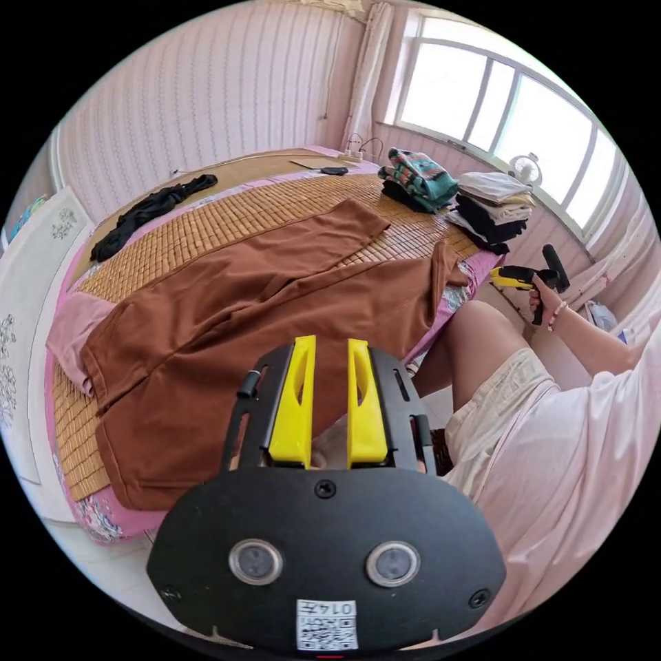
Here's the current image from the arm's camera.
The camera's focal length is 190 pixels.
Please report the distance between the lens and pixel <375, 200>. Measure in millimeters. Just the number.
701
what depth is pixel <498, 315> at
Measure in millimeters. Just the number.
362
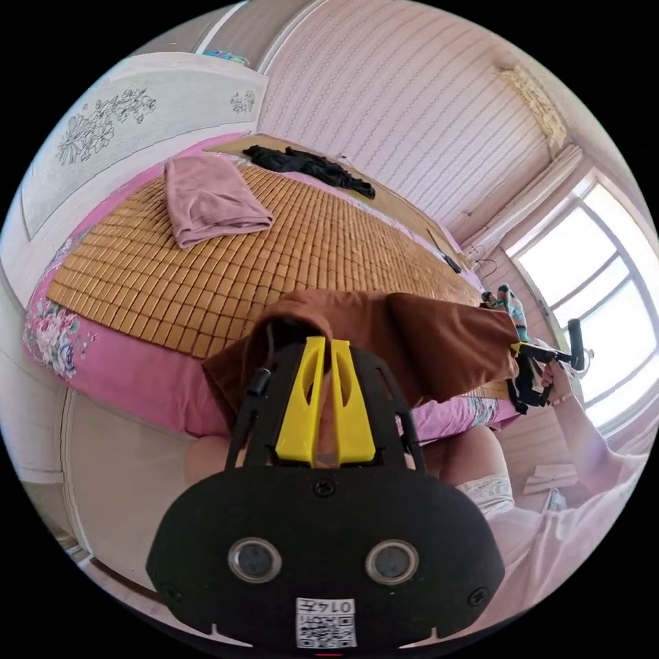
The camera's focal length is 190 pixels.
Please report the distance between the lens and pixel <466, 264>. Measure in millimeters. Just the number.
1335
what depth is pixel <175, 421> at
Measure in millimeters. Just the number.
203
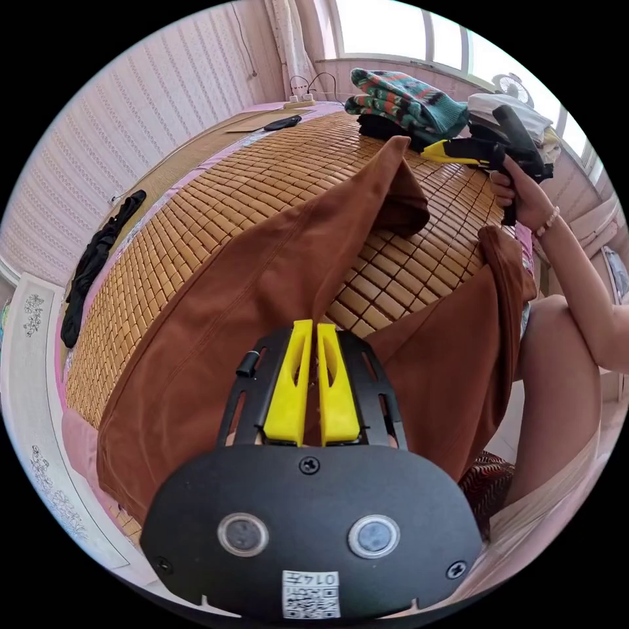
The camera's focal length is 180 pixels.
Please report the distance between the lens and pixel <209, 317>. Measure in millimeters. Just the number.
235
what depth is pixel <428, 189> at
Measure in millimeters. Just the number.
274
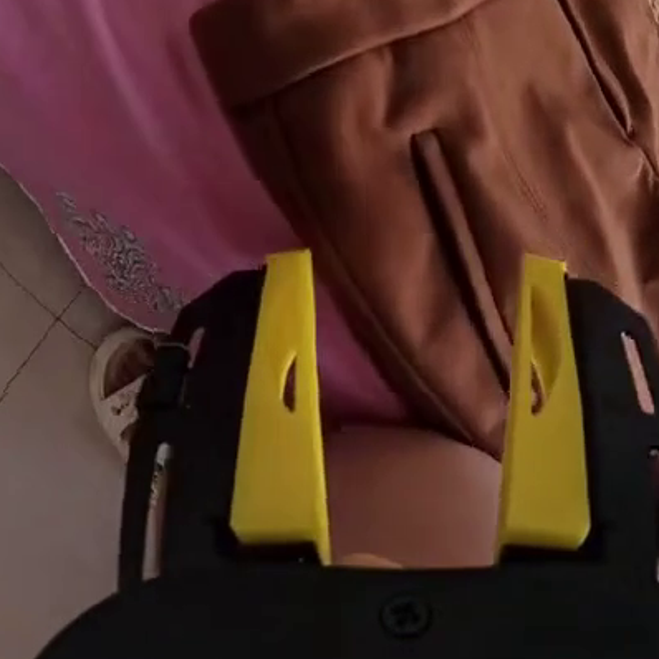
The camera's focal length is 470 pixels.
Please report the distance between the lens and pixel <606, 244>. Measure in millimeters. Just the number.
222
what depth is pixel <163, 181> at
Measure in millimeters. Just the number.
160
